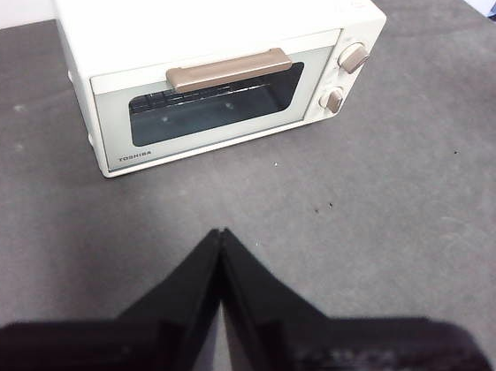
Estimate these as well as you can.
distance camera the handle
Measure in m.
0.412 metres

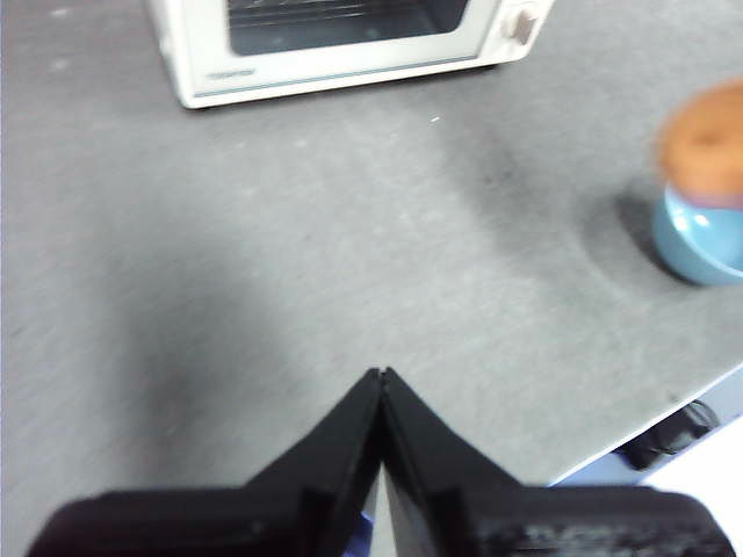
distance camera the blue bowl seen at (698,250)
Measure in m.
0.452 metres

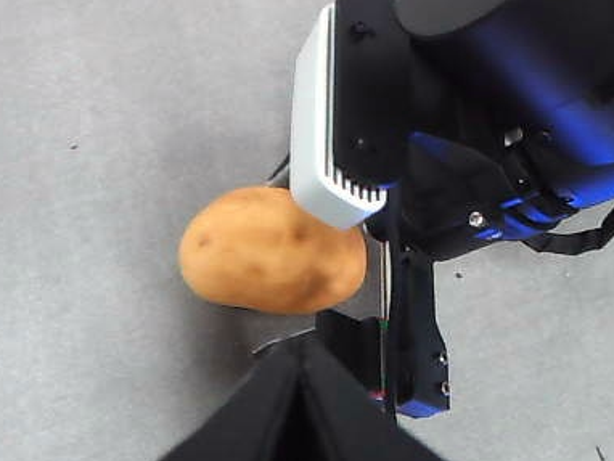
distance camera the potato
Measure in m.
0.300 metres

